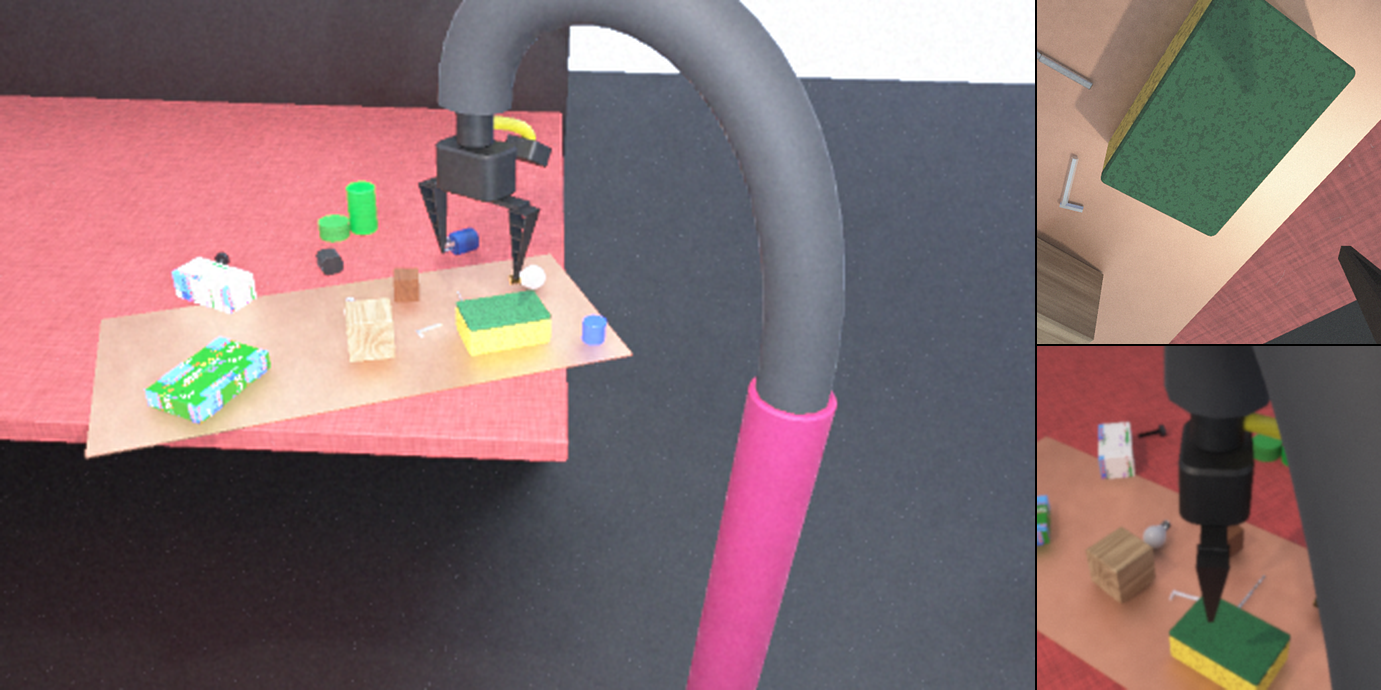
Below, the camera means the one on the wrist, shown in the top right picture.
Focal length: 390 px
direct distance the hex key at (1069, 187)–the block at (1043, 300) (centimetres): 6.1
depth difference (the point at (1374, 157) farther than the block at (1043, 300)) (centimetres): 3.2
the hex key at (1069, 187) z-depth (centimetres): 21.1
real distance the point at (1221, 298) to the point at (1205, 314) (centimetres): 1.9
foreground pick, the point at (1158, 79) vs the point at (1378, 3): point at (1158, 79)
